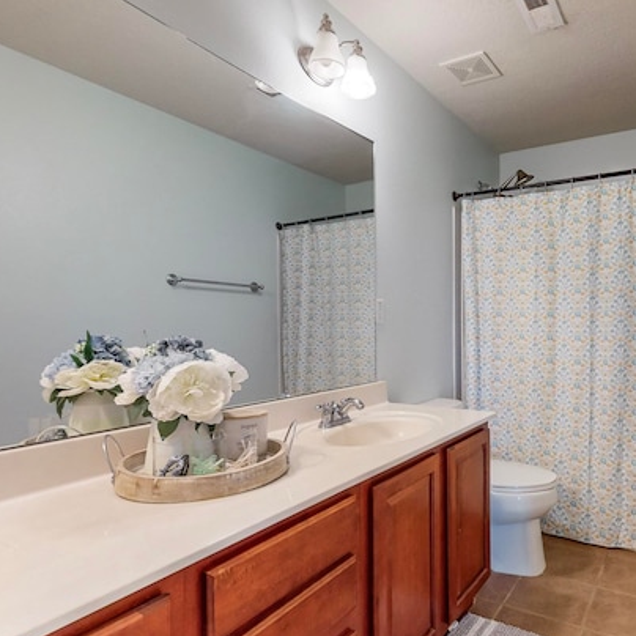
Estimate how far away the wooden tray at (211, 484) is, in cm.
98.9
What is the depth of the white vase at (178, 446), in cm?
106.8
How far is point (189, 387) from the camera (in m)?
1.016
